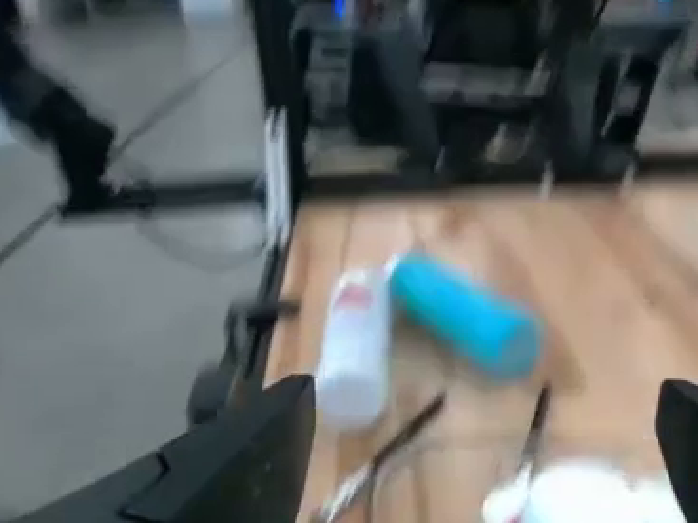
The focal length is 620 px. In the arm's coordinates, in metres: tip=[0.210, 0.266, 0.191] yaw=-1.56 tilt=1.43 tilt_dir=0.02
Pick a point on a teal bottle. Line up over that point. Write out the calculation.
Teal bottle: at (468, 314)
Where the gripper would land: below the picture
Error right in the picture ≈ 0.008 m
Error up in the picture ≈ 0.321 m
Picture right, in the arm's axes = (cos(yaw), sin(yaw)) = (cos(-1.56), sin(-1.56)) = (0.011, -1.000)
Picture up, in the arm's axes = (-sin(yaw), cos(yaw)) = (1.000, 0.011)
Move = error right · picture right + error up · picture up = 0.008 · (0.011, -1.000) + 0.321 · (1.000, 0.011) = (0.321, -0.004) m
Target = tip + move = (0.210, 0.266) + (0.321, -0.004) = (0.531, 0.262) m
Length of the move = √(0.321² + (-0.004)²) = 0.321 m
Already lined up (within 0.02 m)? 0.321 ≥ 0.02, so no
